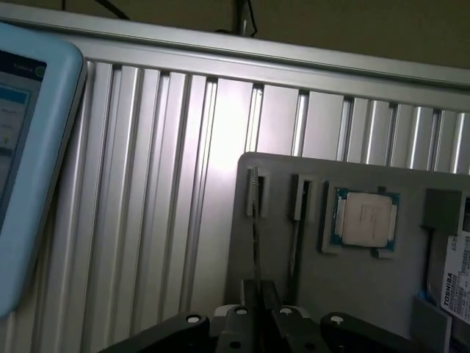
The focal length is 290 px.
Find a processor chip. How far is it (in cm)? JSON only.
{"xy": [365, 220], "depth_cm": 23.1}
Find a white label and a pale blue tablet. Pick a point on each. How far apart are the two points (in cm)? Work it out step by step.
White label: at (457, 283), depth: about 21.0 cm
Pale blue tablet: at (26, 148), depth: about 20.6 cm
Gap in the image plane: about 32.9 cm
Depth gap = 21.0 - 20.6 = 0.4 cm
Straight-line distance = sqrt(gap in the image plane^2 + depth gap^2) = sqrt(32.9^2 + 0.4^2) = 32.9 cm
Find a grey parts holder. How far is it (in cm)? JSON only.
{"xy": [366, 295], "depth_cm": 24.6}
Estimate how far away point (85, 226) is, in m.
0.241
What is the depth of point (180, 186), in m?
0.243
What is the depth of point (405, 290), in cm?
24.7
